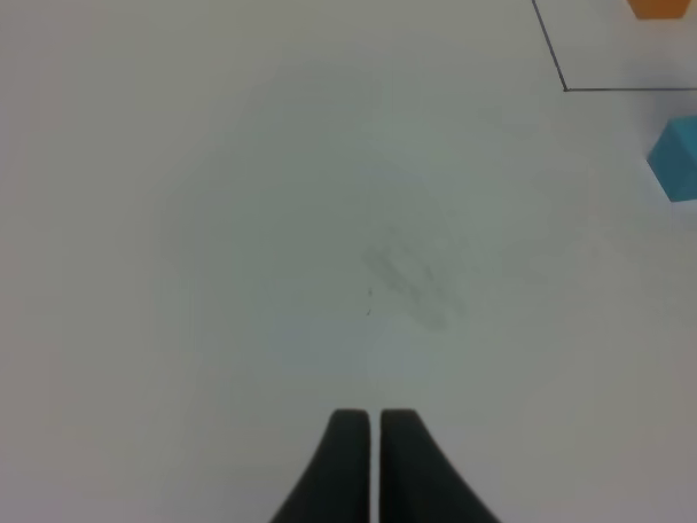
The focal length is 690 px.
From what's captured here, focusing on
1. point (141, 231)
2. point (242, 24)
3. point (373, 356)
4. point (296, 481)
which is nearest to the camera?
point (296, 481)

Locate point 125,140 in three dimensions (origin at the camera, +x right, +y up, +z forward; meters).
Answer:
(-0.146, 0.079, 0.461)

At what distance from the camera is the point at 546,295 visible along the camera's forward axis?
1.325ft

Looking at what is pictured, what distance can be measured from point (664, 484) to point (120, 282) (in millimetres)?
303

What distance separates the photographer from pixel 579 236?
0.433 metres

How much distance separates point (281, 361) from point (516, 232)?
16.9 centimetres

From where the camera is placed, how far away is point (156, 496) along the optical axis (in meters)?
0.324

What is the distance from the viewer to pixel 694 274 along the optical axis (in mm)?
420

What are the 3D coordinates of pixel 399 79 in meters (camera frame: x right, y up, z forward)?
(0.038, 0.134, 0.513)

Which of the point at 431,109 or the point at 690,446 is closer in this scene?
the point at 690,446

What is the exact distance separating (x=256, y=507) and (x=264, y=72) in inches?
12.31

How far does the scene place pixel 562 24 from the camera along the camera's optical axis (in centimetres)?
56.2

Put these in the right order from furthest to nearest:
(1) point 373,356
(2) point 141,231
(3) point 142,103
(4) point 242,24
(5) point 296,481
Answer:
(4) point 242,24 → (3) point 142,103 → (2) point 141,231 → (1) point 373,356 → (5) point 296,481

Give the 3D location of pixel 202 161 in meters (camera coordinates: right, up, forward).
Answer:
(-0.095, 0.065, 0.454)

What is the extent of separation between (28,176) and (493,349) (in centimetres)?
30.1

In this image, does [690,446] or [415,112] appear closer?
[690,446]

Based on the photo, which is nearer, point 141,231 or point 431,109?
point 141,231

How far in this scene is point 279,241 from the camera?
0.417 meters

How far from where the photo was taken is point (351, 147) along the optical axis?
0.468 m

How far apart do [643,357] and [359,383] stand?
0.520 feet

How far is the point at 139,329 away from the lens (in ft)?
1.235

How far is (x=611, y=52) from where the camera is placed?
1.788ft

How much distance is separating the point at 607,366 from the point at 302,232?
0.623ft
